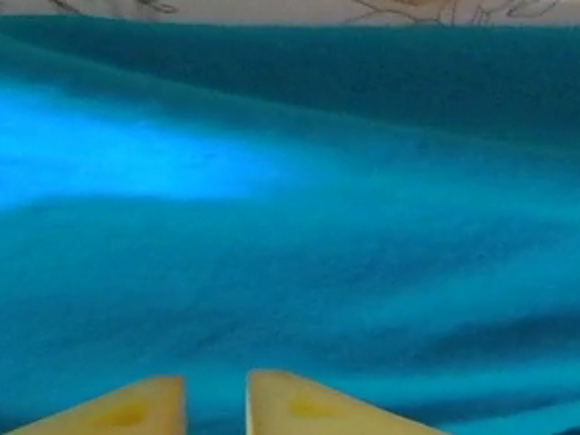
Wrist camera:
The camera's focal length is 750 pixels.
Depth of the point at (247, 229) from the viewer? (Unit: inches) 5.3 in
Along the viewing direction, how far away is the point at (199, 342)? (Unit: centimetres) 13.9 cm
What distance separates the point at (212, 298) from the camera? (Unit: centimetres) 13.7 cm
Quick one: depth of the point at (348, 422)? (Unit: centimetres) 7.9 cm
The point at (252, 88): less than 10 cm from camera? no
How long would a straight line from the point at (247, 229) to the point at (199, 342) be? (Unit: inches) 0.9 in
